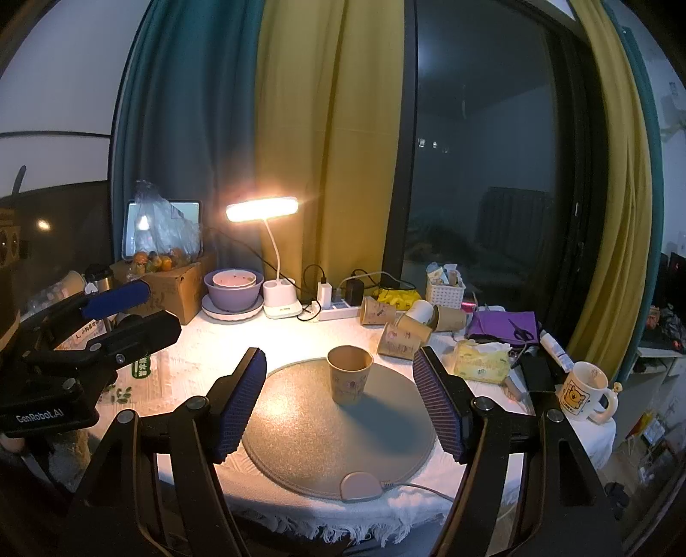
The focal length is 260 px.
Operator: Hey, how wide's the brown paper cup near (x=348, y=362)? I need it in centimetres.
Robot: 5.7
